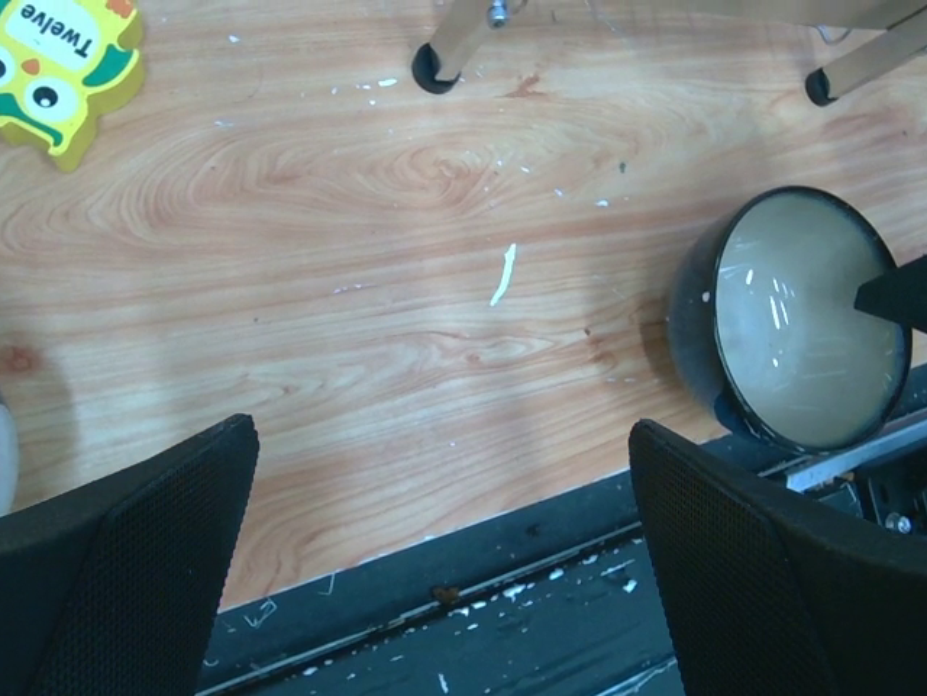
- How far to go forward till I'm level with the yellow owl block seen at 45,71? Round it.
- Roughly 14 centimetres.
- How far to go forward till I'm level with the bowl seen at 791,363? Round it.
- Roughly 11 centimetres.
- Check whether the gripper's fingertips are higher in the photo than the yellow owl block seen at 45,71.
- No.
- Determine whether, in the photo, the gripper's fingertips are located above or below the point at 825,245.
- Below.
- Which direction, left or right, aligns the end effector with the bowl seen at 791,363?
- Right.
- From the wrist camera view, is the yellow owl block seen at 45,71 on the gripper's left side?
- Yes.
